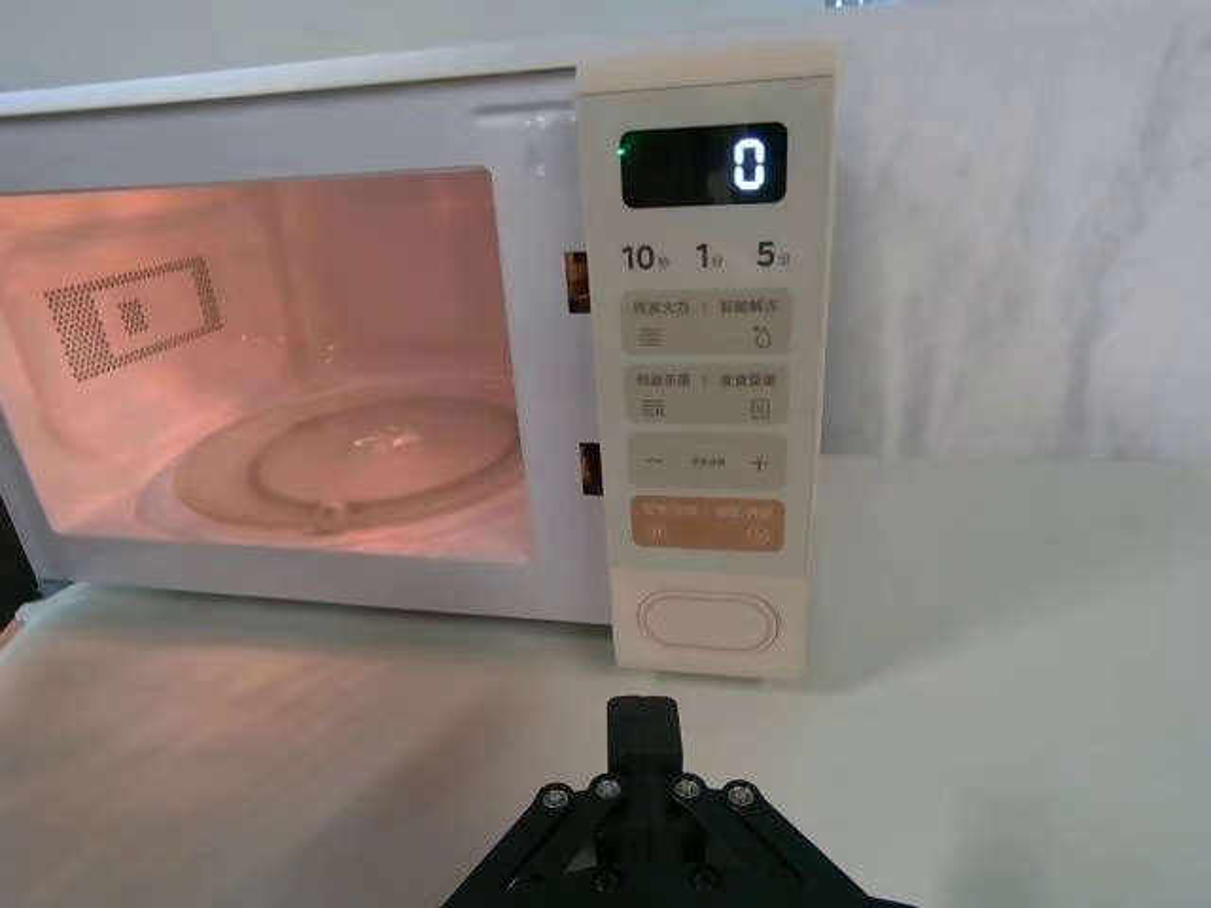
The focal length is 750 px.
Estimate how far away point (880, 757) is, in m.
0.29
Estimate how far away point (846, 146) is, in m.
0.53
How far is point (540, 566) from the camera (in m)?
0.34
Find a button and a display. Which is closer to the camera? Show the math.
Button: at (684, 619), depth ≈ 30.9 cm
Display: at (695, 165), depth ≈ 23.5 cm
Comparison: 23.5 < 30.9
Closer to the camera: display
